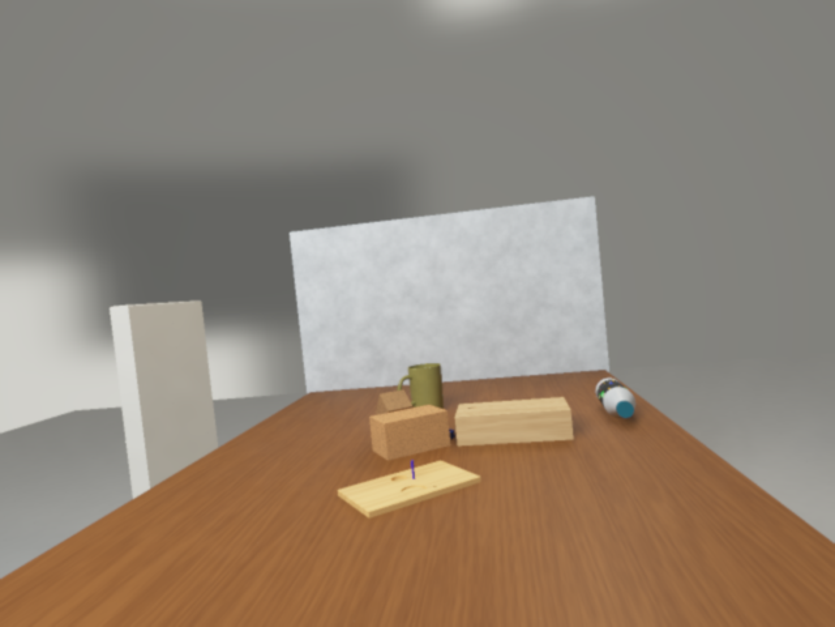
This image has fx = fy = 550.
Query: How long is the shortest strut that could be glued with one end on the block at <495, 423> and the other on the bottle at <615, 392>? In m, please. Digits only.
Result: 0.080
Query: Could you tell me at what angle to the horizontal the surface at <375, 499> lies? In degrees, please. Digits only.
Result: 0
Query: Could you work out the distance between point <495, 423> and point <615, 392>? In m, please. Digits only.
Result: 0.258
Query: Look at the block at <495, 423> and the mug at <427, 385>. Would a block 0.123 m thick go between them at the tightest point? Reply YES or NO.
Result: YES
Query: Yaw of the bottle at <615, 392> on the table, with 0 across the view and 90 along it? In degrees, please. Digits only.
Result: 80
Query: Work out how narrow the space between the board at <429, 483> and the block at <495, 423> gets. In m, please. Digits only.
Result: 0.106
